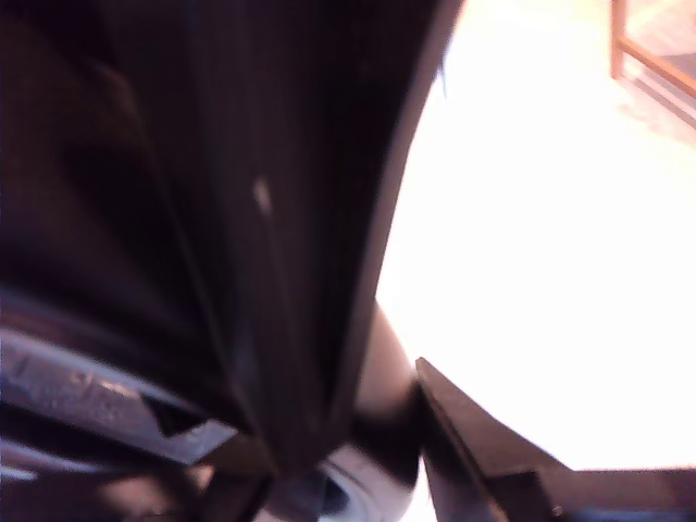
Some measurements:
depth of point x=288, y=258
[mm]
77 mm
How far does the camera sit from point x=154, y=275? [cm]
7.8 cm
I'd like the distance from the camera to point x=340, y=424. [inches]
3.7 in
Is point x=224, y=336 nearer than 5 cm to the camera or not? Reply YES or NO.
NO
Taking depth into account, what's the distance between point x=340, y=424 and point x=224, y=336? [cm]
2.9 cm
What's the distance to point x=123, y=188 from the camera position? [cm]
7.6 cm
